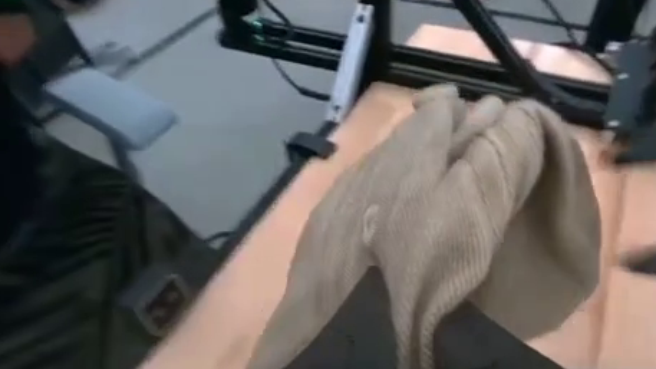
<question>Looking at this photo, would you say the point at (412, 164) is nearer to the camera than the point at (81, 273)?</question>
<answer>Yep.</answer>
<question>Next, the distance between the point at (81, 273) and the point at (261, 10).</question>
<answer>48.8 cm.</answer>
<question>In this picture, how far from the camera is the point at (58, 194)?</question>
<answer>72.8 cm.</answer>
<question>is the point at (261, 10) further away than 47 cm from cam</question>
<answer>Yep.</answer>
<question>Find the distance between the point at (306, 162) and the camera.</question>
<answer>55.5 cm.</answer>
<question>Distance from the point at (306, 162) to the point at (438, 363)?</question>
<answer>49.2 cm.</answer>
<question>Work out whether the point at (438, 363) or the point at (391, 17) is the more distant one.</question>
<answer>The point at (391, 17).</answer>
